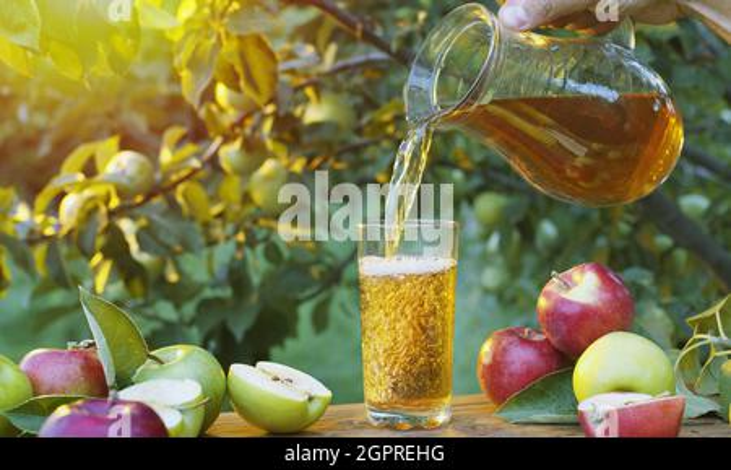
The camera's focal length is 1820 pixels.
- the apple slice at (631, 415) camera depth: 1.24 meters
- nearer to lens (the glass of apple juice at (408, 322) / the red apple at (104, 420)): the red apple
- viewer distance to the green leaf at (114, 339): 1.28 meters
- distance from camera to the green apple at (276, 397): 1.29 meters
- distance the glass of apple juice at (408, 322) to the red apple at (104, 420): 0.30 meters
